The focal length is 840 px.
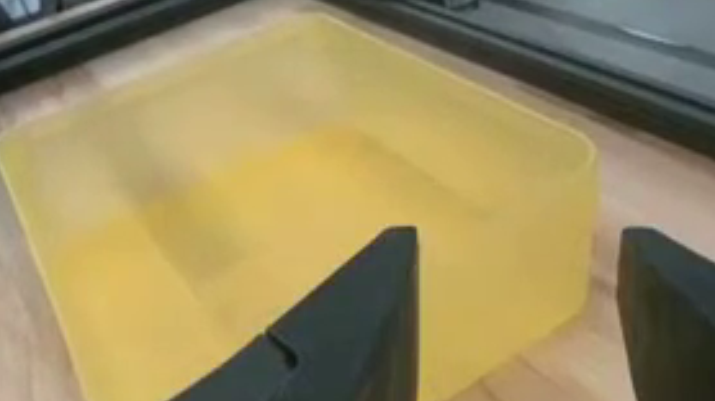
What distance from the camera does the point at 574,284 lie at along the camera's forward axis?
31.3 cm

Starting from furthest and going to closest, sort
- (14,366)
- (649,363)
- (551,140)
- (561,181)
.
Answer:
(14,366) > (551,140) > (561,181) > (649,363)

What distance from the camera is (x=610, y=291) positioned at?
12.88 inches

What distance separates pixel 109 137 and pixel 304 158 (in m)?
0.104

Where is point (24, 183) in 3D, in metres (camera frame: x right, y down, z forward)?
(-0.163, -0.009, 0.431)

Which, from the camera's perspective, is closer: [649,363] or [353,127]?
[649,363]

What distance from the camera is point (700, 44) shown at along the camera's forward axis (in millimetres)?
2249

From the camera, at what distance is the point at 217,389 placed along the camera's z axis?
0.223 ft

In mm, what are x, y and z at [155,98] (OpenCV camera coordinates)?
(-106, -55, 452)

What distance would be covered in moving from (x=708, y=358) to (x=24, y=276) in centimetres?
42.4

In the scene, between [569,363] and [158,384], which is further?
[158,384]

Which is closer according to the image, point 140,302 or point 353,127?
point 140,302

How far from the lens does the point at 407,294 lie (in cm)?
9.0

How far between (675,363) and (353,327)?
0.033 metres

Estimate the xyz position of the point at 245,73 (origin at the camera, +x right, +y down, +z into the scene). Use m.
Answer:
(-0.061, -0.072, 0.469)

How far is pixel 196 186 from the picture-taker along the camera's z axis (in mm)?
481

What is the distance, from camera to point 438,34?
56.5cm

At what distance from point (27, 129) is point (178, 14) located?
13.30 inches

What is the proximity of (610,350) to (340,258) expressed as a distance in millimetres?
135

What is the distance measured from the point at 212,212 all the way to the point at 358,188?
81mm

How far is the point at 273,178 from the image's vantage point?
46.8 cm

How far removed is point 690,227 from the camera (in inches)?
13.58

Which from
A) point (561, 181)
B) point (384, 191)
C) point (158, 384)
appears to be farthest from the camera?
point (384, 191)
